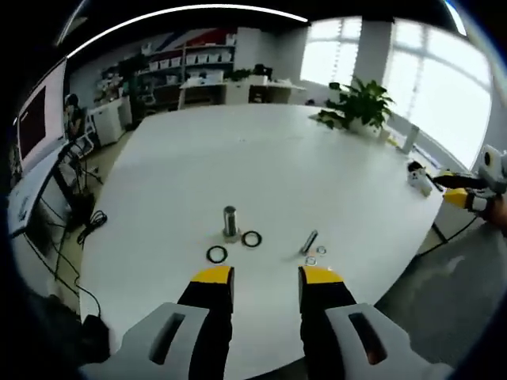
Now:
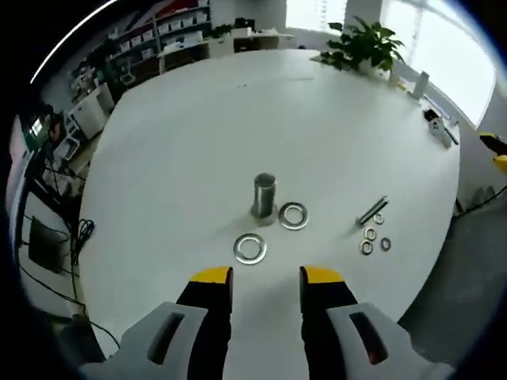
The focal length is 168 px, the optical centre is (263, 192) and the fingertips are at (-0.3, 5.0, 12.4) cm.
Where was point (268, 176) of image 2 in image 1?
[233, 207]
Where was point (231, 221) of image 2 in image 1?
[206, 236]
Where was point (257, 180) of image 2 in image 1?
[226, 210]
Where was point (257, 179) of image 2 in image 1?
[226, 209]
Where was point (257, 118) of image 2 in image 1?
[245, 168]
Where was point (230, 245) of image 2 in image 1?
[204, 251]
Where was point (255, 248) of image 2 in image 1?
[221, 256]
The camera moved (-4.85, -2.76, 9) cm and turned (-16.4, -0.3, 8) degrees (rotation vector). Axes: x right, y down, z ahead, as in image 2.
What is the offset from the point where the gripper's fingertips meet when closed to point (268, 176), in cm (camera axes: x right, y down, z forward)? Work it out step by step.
Match in image 1: (233, 207)
Lens distortion: small
Corrected for the turn = (233, 207) rotated by (16.4, 0.3, -8) degrees = (233, 163)
Parallax in x = 233 - 268 = -35 px
Pixels from centre = 233 - 263 = -30 px
Depth = (focal length * move right - pixels from centre * move ahead) / parallax = (168 * (-4.85) - (-30) * 9) / (-35) = (-814.8 - (-270)) / (-35) = -544.8 / (-35) = 15.6 cm
Right of the camera = (x - centre x) * depth / focal length = (268 - 263) * 15.6 / 168 = 0.5 cm
Down from the camera = (y - centre y) * depth / focal length = (176 - 192) * 15.6 / 168 = -1.5 cm
Offset = (right, down, depth) - fingertips = (0.5, -1.5, 15.6) - (-0.3, 5.0, 12.4) = (0.8, -6.5, 3.2) cm
Would closing now pinch that exact spot? no
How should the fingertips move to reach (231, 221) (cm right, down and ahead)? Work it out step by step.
Match in image 1: (206, 236)
Lens distortion: too large to triangulate
Depth ≈ 19.5 cm
Right of the camera = (x - centre x) * depth / focal length = (231 - 263) * 19.5 / 168 = -3.7 cm
Down from the camera = (y - centre y) * depth / focal length = (221 - 192) * 19.5 / 168 = 3.4 cm
Offset = (right, down, depth) - fingertips = (-3.7, 3.4, 19.5) - (-0.3, 5.0, 12.4) = (-3.4, -1.6, 7.1) cm
Would closing now pinch that exact spot? no
